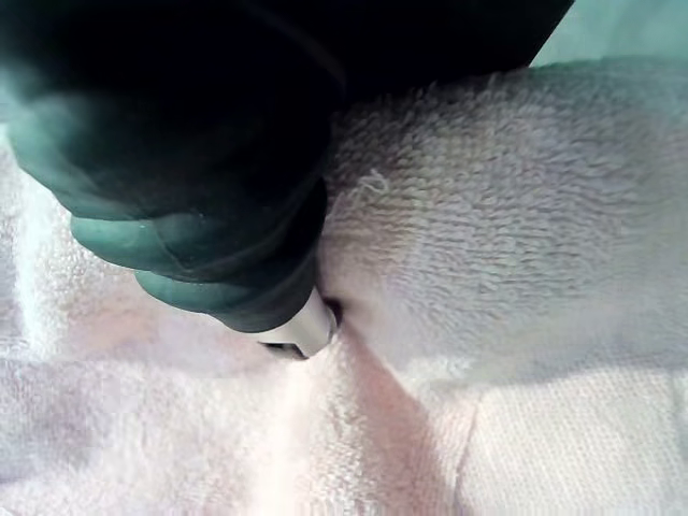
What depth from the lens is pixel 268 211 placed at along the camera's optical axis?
6.6 centimetres

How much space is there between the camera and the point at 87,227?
6.5 cm

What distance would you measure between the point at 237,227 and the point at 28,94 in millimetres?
34

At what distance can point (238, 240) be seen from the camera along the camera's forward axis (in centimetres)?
6.6

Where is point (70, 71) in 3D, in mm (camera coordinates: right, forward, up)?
(-31, 38, 24)

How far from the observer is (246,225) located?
6.5 cm

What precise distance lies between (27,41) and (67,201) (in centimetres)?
3.2

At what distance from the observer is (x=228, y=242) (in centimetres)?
6.6

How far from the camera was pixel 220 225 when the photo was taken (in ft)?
0.208

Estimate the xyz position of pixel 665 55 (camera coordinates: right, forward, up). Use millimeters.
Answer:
(89, 85, 58)

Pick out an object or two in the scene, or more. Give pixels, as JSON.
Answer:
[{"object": "towel", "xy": [515, 216]}]

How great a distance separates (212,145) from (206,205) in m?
0.012

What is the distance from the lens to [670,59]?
0.254ft

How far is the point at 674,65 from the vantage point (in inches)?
2.96
